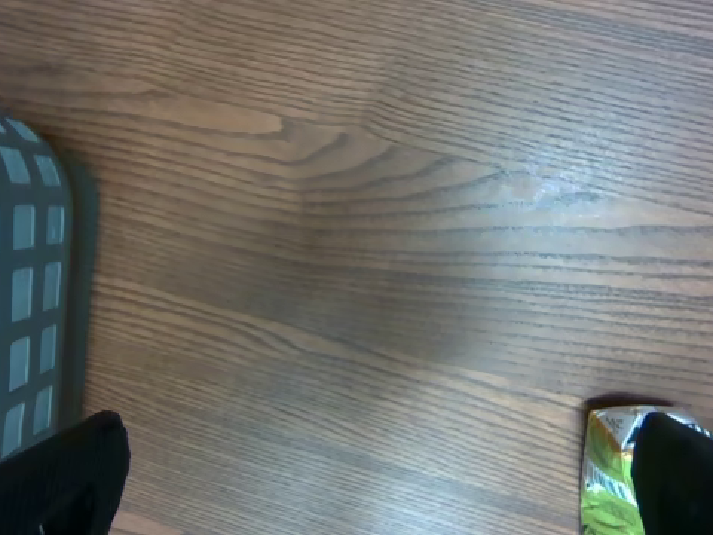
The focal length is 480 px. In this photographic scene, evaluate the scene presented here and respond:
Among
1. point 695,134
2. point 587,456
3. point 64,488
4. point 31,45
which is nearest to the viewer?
point 64,488

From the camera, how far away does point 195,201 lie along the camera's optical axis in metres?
0.306

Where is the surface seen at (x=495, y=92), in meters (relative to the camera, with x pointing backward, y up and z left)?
(-0.274, 0.100, -0.080)

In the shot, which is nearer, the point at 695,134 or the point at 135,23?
the point at 695,134

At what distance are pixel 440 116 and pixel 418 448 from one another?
0.204 metres

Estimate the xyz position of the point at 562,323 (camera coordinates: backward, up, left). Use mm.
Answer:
(-283, -33, -123)

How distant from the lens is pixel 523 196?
27.8 centimetres

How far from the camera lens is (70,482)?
0.080 meters

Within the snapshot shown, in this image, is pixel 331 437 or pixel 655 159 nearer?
pixel 655 159

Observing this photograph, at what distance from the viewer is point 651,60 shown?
0.856 feet

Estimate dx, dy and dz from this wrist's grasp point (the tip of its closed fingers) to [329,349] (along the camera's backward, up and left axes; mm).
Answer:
(-209, -18, 19)

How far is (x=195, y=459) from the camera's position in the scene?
12.84 inches

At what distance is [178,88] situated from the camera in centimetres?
29.9

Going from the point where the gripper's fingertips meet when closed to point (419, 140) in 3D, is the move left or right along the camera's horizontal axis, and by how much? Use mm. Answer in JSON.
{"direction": "right", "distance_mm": 35}

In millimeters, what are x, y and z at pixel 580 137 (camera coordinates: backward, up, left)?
(-271, 74, -128)

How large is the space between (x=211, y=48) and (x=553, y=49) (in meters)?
0.201

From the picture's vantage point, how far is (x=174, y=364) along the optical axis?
0.320 m

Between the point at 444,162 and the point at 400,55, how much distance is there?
0.220 feet

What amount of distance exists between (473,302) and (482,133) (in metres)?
0.100

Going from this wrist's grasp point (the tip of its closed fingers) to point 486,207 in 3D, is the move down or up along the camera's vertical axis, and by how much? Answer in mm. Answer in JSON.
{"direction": "up", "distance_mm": 69}

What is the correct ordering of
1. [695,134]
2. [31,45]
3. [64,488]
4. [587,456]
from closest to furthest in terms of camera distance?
[64,488] → [695,134] → [587,456] → [31,45]

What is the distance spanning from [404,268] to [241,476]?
0.177 metres

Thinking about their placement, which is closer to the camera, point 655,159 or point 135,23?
point 655,159

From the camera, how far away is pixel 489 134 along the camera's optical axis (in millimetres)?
277

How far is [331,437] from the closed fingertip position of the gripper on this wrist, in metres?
0.229

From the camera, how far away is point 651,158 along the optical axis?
0.267 m

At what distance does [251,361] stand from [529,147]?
8.46 inches
